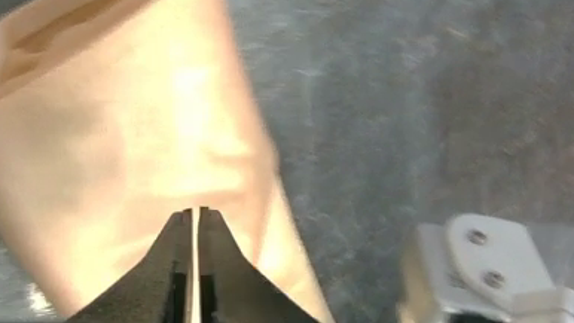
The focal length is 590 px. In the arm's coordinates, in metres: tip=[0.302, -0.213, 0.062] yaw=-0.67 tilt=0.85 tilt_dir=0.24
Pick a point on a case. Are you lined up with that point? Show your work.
Case: at (121, 121)
Going straight down, the gripper lands at: (142, 197)
Offset right in the image ≈ -0.008 m
Offset up in the image ≈ 0.025 m
Image right, in the arm's axes = (cos(yaw), sin(yaw)) = (cos(-0.67), sin(-0.67)) = (0.784, -0.621)
Image up, in the arm's axes = (-sin(yaw), cos(yaw)) = (0.621, 0.784)
Move = offset right · image right + offset up · image up = -0.008 · (0.784, -0.621) + 0.025 · (0.621, 0.784) = (0.009, 0.025) m
Target = tip + move = (0.302, -0.213) + (0.009, 0.025) = (0.311, -0.188) m
Distance to move = √(0.009² + 0.025²) = 0.027 m
Lined up (within 0.02 m)? 0.027 ≥ 0.02, so no
